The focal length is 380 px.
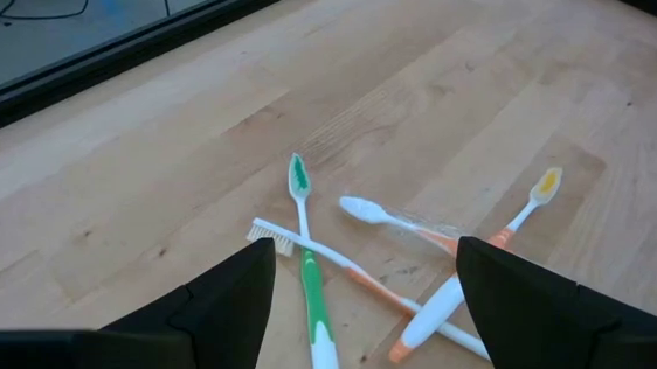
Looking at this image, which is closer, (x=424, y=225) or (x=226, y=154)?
(x=424, y=225)

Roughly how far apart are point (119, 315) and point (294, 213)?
0.394 ft

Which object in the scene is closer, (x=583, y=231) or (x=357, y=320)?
(x=357, y=320)

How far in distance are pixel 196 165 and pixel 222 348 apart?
22.7 cm

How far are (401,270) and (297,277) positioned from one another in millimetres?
67

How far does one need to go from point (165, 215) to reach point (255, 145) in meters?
0.084

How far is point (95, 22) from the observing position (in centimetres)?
175.4

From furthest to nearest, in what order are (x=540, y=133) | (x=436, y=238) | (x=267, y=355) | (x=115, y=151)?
(x=540, y=133), (x=115, y=151), (x=436, y=238), (x=267, y=355)

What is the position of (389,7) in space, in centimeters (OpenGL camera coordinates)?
(6.8, 19.6, -41.6)

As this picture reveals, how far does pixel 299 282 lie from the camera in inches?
9.24

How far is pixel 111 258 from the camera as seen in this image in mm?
234

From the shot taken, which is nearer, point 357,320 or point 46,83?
point 357,320

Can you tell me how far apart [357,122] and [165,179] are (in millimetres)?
155

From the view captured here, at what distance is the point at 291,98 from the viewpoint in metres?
0.325

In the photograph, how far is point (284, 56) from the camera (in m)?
0.355

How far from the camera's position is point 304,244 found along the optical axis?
0.799ft

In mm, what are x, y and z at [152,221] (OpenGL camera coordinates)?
(-117, -24, -250)

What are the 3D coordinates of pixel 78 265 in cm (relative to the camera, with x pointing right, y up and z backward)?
(-15.2, -5.0, -22.9)

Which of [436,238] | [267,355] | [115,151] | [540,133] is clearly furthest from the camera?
[540,133]

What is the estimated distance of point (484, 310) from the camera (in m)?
0.090

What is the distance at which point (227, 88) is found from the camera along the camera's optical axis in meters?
0.326

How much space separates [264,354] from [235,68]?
244mm

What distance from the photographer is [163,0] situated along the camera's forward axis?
1.876 m
